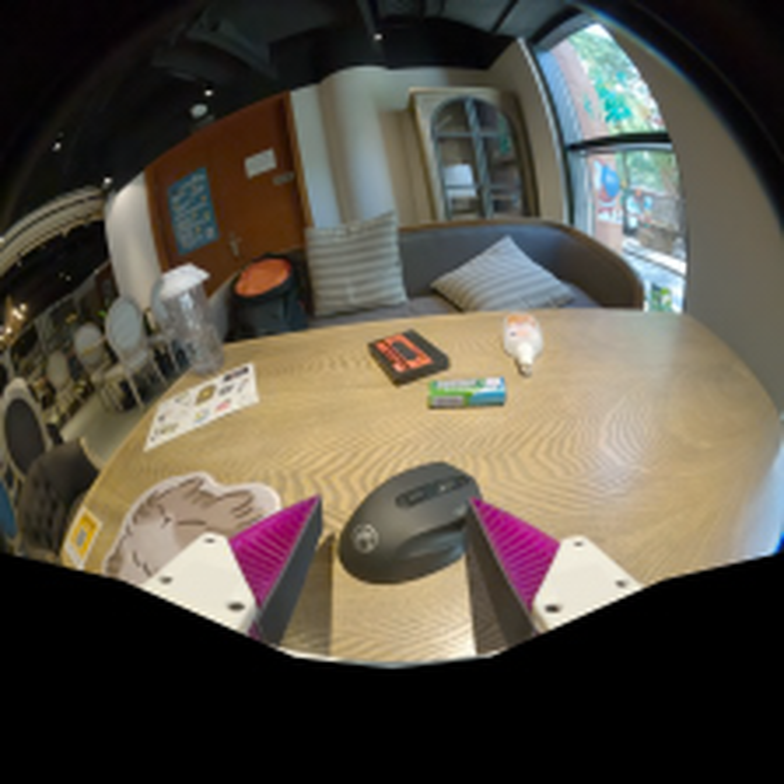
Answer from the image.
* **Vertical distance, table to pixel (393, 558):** 2.3 centimeters
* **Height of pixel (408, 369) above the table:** 1.5 centimeters
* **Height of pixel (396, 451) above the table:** 0.0 centimeters
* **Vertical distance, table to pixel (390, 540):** 3.1 centimeters
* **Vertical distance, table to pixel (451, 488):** 3.0 centimeters
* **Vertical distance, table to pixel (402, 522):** 3.4 centimeters
